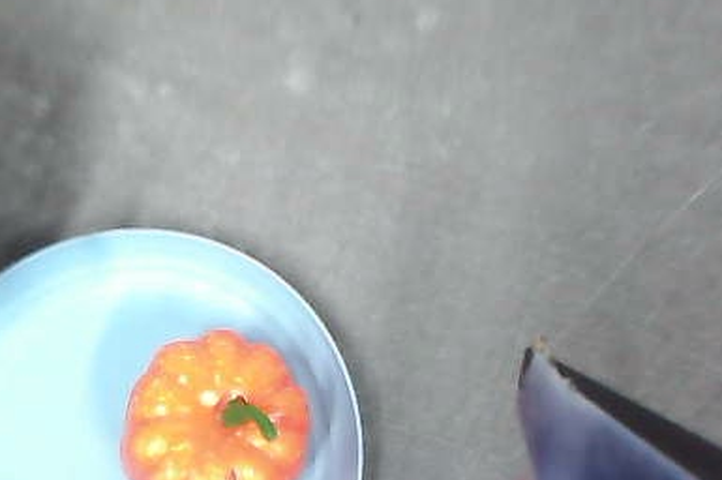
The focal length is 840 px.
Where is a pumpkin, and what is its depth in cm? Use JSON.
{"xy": [216, 428], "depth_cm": 33.4}
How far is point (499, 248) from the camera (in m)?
0.435
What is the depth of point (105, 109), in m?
0.474
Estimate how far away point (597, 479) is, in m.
0.097
